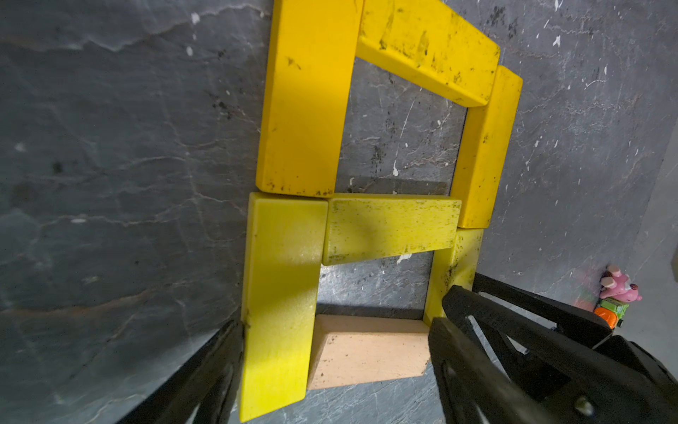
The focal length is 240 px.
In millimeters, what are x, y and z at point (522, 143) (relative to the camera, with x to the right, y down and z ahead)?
(147, -44, 188)

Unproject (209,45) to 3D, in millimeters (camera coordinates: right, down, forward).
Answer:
(-44, -50, 80)

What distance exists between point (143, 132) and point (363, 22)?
0.280 ft

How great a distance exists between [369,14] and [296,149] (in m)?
0.056

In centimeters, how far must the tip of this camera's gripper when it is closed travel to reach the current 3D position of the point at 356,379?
5.4

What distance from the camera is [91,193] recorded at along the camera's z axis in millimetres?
74

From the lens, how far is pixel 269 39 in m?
0.088

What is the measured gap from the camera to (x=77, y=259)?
0.075 meters

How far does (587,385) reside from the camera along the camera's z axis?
0.315ft

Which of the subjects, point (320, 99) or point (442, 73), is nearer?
point (320, 99)

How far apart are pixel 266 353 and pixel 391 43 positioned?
0.129 meters

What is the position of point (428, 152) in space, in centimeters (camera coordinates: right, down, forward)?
(5.4, -2.8, 14.0)

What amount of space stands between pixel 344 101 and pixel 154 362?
120mm

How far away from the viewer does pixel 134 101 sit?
0.074 m

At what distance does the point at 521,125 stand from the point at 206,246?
225 millimetres

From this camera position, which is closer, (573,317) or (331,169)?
(331,169)

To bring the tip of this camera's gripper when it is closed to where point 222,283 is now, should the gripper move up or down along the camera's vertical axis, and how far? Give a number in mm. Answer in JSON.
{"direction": "up", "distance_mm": 19}

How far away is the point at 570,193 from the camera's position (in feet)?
0.836

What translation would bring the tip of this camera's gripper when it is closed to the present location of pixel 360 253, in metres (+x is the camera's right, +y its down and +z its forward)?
(0.011, -0.028, 0.017)

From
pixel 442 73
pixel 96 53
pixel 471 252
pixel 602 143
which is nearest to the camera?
pixel 96 53

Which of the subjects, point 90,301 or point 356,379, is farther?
point 356,379

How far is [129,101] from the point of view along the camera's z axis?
0.242ft

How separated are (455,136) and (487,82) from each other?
3.1cm

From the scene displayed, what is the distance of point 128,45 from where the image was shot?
71 mm

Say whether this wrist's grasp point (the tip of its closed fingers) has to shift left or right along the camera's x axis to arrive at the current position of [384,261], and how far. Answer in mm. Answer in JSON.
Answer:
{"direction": "right", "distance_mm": 28}

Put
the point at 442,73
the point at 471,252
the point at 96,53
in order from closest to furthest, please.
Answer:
the point at 96,53, the point at 442,73, the point at 471,252

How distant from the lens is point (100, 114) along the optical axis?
71mm
